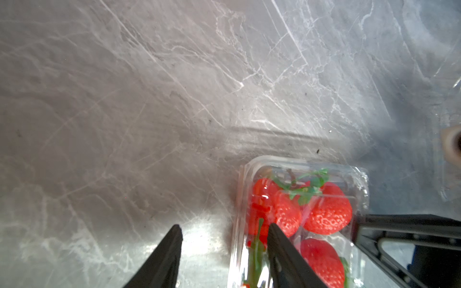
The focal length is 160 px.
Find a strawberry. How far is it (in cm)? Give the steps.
Location: (329, 210)
Opposite edges: (312, 198), (342, 228)
Span in the image = sqrt((342 - 312)^2 + (228 - 198)^2) = 42 px
Physical span: about 3.4 cm
Distance from the camera = focal length * physical span / span in the image = 160 * 3.4 / 42 = 13.0 cm
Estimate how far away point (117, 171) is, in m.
0.11
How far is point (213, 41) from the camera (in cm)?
12.7
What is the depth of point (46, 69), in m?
0.10
